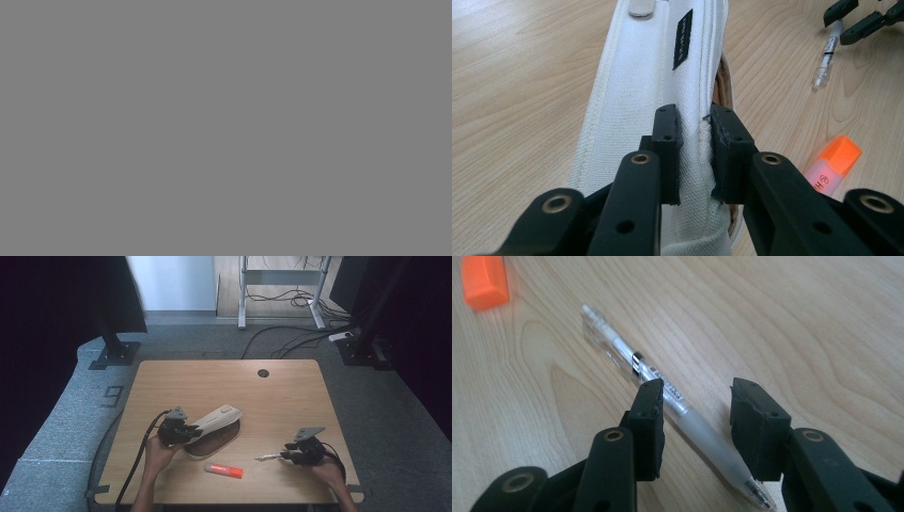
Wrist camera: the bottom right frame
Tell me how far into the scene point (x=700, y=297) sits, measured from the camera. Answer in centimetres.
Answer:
14.9cm.
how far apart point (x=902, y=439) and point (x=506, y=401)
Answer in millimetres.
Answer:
202mm.
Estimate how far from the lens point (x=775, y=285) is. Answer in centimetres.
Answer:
14.8cm.
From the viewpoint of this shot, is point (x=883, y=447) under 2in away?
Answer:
Nope.
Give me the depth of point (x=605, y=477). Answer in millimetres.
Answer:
52mm.
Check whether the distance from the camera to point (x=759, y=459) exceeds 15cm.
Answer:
Nope.
